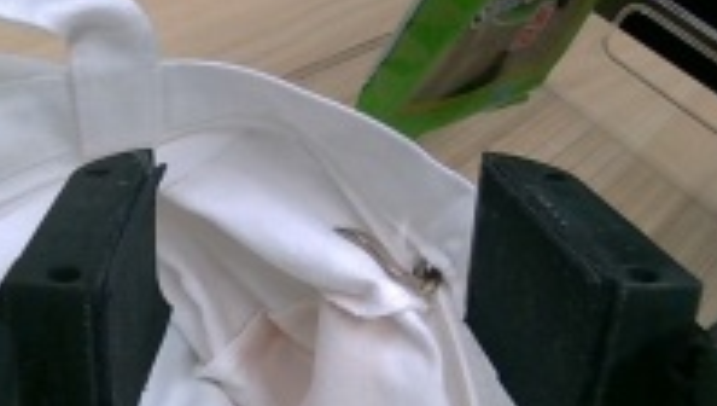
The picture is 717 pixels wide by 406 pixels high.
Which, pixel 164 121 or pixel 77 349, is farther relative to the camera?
pixel 164 121

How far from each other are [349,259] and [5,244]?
0.096 metres

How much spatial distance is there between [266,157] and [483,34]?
90mm

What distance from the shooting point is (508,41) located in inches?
11.36

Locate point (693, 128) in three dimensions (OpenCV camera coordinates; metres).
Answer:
(0.191, -0.043, 0.481)

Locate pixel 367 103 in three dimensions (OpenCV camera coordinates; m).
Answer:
(0.002, -0.035, 0.277)

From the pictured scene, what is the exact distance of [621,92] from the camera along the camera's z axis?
485 millimetres

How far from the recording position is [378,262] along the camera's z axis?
23.0 cm

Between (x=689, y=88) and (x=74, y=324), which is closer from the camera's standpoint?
(x=74, y=324)

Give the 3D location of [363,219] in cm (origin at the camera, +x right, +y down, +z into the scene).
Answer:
(0.1, 0.5, 23.8)

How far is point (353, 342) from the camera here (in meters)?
0.222

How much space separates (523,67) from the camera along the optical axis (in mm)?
316

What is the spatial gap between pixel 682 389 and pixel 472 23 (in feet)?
0.651

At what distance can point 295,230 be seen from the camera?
0.758ft

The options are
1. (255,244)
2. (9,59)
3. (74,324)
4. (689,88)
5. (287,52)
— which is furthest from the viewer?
(689,88)

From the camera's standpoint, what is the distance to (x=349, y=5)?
0.469 metres

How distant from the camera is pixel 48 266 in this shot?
78 millimetres

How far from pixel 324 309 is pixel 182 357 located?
58mm

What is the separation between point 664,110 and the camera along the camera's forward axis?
485 mm

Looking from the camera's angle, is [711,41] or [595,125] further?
[595,125]

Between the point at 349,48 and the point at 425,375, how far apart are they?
0.839ft

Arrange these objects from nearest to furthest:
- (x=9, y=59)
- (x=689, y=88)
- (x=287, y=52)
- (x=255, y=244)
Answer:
(x=9, y=59), (x=255, y=244), (x=287, y=52), (x=689, y=88)
